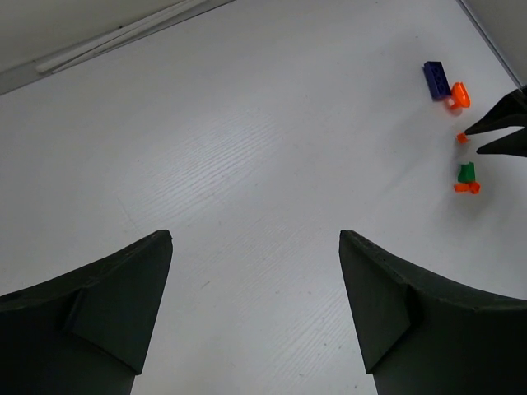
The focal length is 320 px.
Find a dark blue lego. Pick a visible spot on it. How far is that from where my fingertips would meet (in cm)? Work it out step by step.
Where the fingertips would meet: at (253, 237), depth ≈ 14.9 cm
Dark blue lego: at (434, 73), depth ≈ 53.2 cm
Ahead = object depth − fingertip depth = 53.2 − 14.9 = 38.3 cm
Right of the fingertips ≈ 28.7 cm
Down from the fingertips ≈ -23.0 cm
Distance = √(ahead² + right² + down²) = √(38.3² + 28.7² + (-23.0)²) = 53.1 cm
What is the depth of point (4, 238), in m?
0.289
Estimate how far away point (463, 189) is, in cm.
50.4
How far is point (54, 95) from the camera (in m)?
0.330
